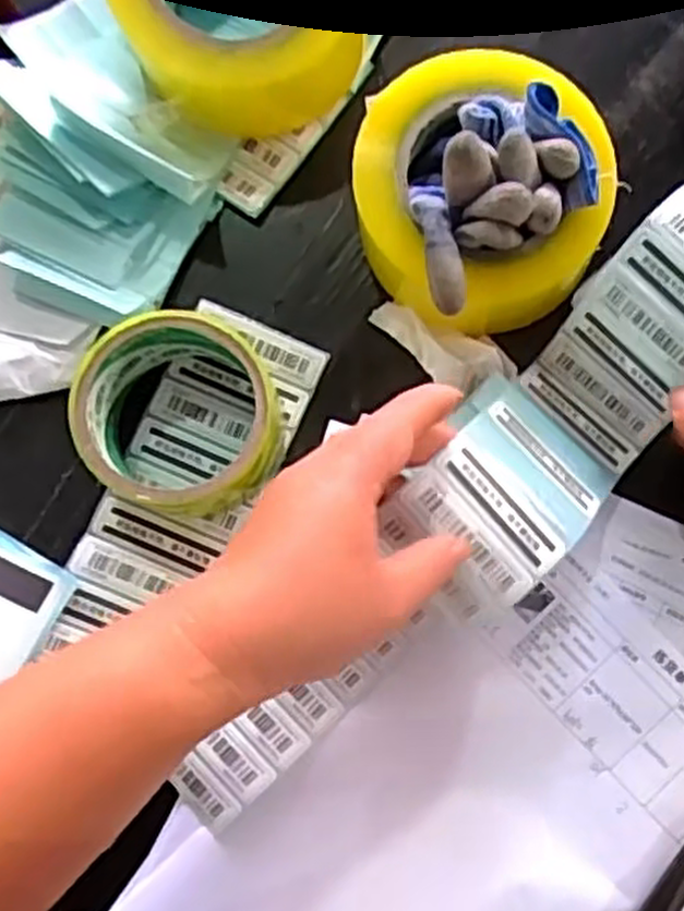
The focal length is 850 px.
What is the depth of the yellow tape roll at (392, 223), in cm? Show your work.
Edges: (484, 47), (484, 334)
True span ≈ 14.3 cm
Span in pixels = 334 - 47 = 287 px
Distance = focal length * true span / span in pixels = 850 * 14.3 / 287 = 42.4 cm
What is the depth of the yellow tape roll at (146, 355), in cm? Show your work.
Edges: (66, 414), (284, 414)
True span ≈ 10.4 cm
Span in pixels = 284 - 66 = 218 px
Distance = focal length * true span / span in pixels = 850 * 10.4 / 218 = 40.6 cm
